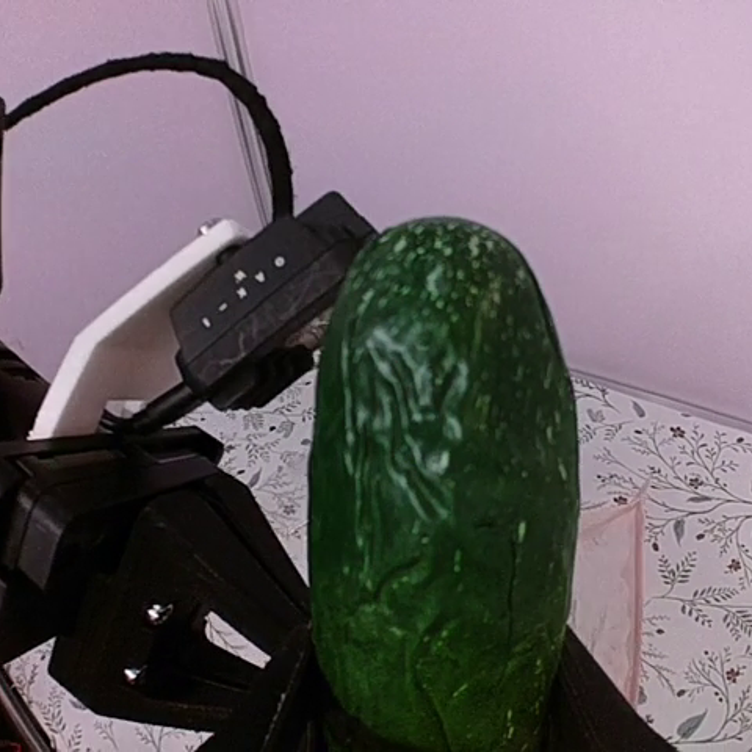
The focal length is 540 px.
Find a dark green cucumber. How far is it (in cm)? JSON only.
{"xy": [445, 481], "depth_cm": 6.1}
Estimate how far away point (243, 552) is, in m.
0.12
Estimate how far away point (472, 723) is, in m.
0.06
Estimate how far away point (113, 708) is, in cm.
10.1
